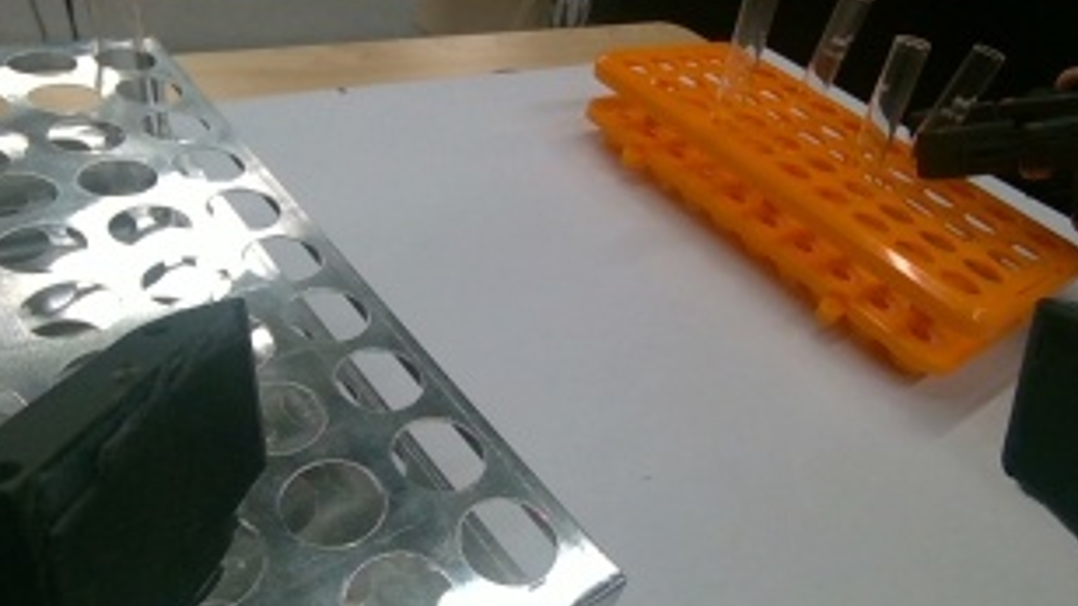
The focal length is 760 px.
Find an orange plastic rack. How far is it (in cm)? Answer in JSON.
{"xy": [915, 257], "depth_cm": 32.8}
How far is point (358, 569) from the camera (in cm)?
13.1
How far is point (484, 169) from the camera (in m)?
0.39
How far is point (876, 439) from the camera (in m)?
0.30
